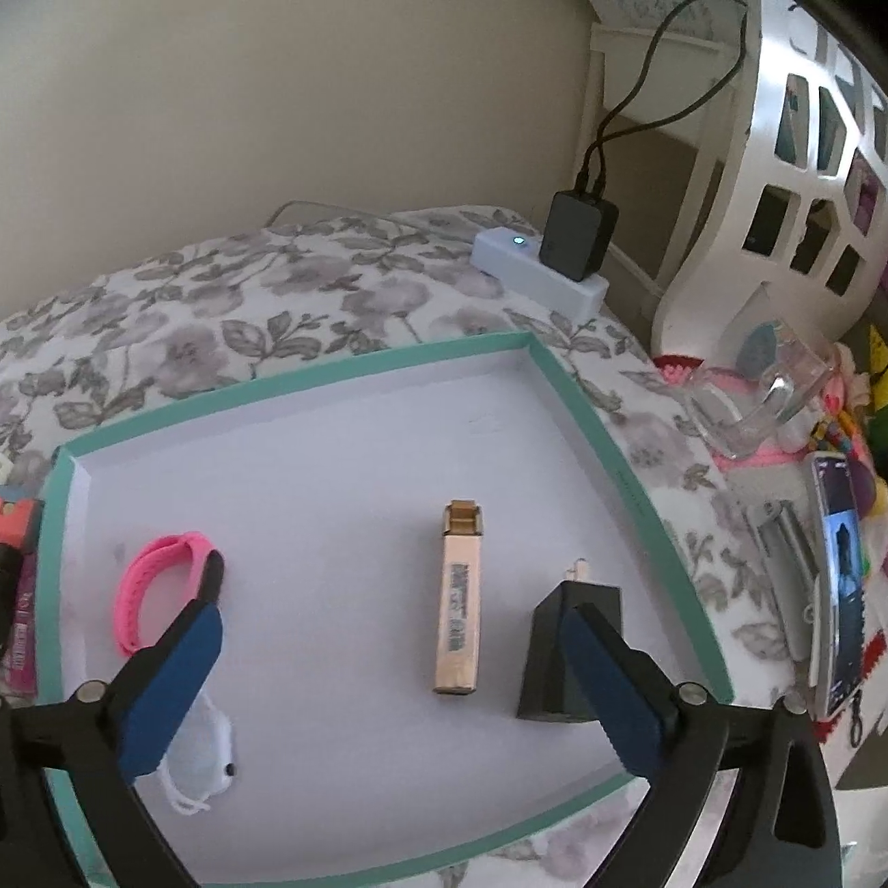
farther object (the beige lighter at [458, 602] | the black adapter at [579, 233]): The black adapter
range the light power strip at [538, 277] to the teal-rimmed white tray at [641, 506]: 21 centimetres
distance camera to the pink wristband at [159, 588]: 18 centimetres
